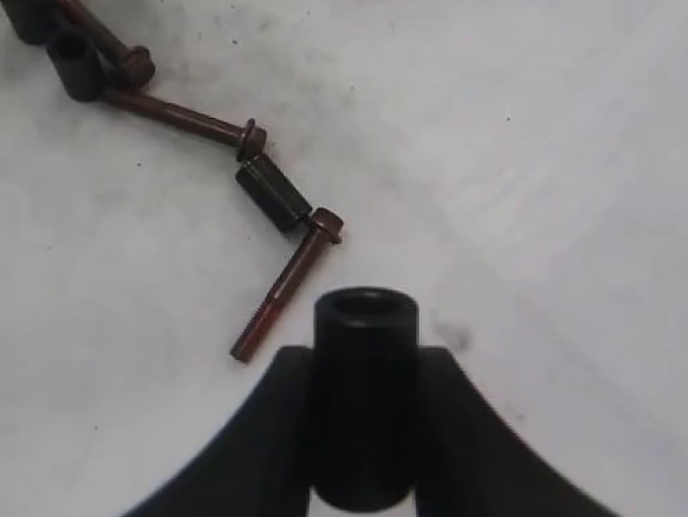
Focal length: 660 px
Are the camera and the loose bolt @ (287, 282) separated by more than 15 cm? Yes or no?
Yes.

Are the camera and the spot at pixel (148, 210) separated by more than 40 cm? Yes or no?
No.

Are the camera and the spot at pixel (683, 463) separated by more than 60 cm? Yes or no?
No.

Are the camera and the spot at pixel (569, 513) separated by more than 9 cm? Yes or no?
No.

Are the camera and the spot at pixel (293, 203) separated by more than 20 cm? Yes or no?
Yes.

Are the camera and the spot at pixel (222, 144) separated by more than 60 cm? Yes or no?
No.

